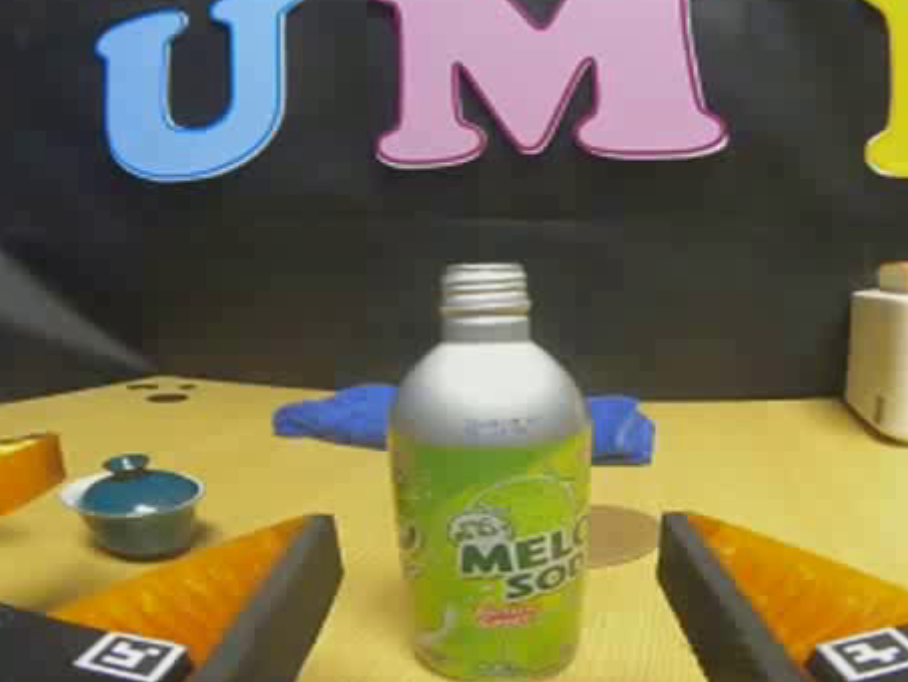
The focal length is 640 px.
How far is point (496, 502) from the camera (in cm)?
18.5
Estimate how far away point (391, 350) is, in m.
0.76
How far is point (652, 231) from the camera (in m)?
0.67
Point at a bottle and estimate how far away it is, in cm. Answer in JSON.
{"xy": [490, 428], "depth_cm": 18.3}
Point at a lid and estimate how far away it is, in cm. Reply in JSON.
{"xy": [135, 492], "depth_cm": 30.4}
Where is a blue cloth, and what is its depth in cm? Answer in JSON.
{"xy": [347, 418], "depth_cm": 60.0}
